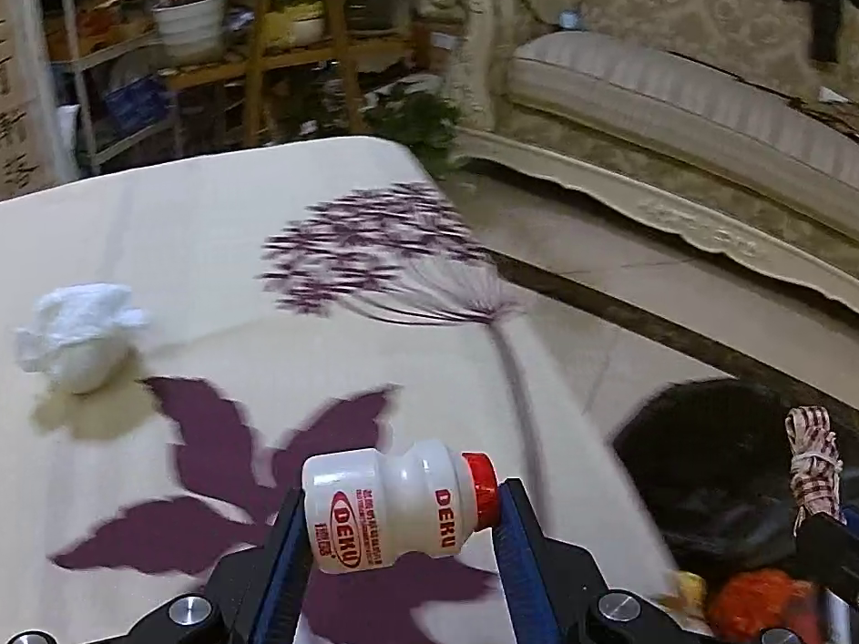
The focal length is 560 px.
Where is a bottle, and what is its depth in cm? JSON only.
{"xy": [373, 507], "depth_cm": 10.1}
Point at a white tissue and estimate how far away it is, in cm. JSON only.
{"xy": [84, 326], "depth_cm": 18.1}
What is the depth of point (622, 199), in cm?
138.0
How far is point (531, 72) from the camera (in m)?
1.268
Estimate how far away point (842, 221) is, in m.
1.036
